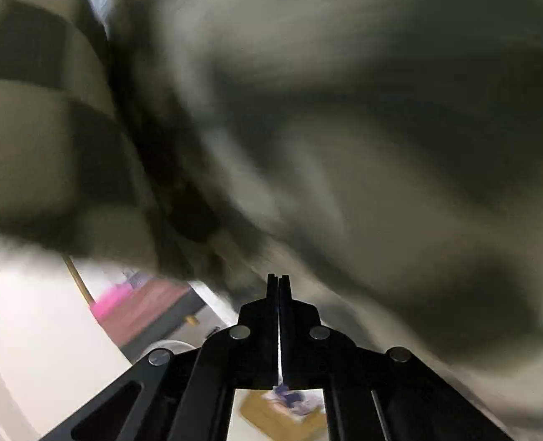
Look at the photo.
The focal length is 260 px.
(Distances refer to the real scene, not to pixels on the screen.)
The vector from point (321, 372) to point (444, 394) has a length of 0.040 m.
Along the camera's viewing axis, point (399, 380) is 0.058 m out.
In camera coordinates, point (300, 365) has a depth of 0.072 m.
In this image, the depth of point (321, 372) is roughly 0.069 m.
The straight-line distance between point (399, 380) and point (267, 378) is 0.041 m.
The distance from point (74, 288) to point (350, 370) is 1.961 m.
